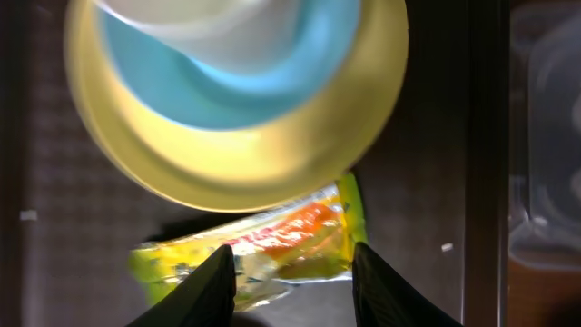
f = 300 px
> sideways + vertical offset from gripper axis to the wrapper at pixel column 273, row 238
left by 1 cm; down by 4 cm
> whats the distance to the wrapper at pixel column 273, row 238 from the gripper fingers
7 cm
